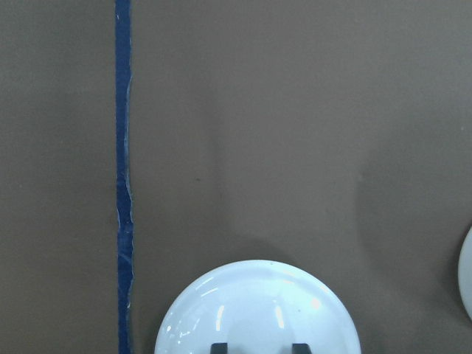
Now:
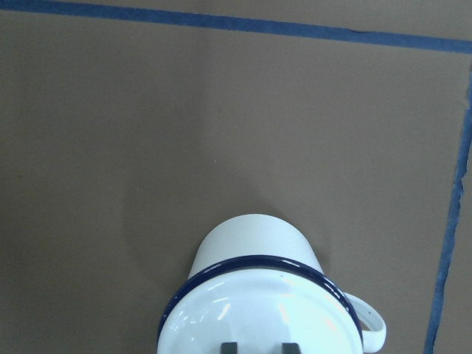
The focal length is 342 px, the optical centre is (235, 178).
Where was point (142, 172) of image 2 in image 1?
[368, 153]
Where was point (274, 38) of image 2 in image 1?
out of view
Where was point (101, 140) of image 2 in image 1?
[308, 116]
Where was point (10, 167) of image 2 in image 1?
[185, 168]
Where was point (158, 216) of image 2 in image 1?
[396, 212]
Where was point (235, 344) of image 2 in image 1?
moved
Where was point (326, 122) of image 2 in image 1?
out of view
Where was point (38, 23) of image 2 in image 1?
out of view
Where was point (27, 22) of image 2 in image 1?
out of view
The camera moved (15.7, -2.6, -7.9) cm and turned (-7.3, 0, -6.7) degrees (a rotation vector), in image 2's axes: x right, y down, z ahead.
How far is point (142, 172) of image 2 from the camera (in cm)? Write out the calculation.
Same point in image 1: (368, 153)
Lens distortion: small
With the camera's turn undone = (368, 153) rotated by (7.3, 0, 6.7) degrees = (375, 125)
Shift in x = 375 - 142 = 233 px
Pixels from centre = 375 - 235 = 140 px
Depth = (focal length * move right - pixels from centre * move ahead) / shift = (342 * 15.7 - 140 * (-7.9)) / 233 = (5369.4 - (-1106)) / 233 = 6475.4 / 233 = 27.8 cm
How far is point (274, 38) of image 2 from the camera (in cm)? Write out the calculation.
Same point in image 1: out of view, so can't triangulate
Depth by eye ~ 26.7 cm
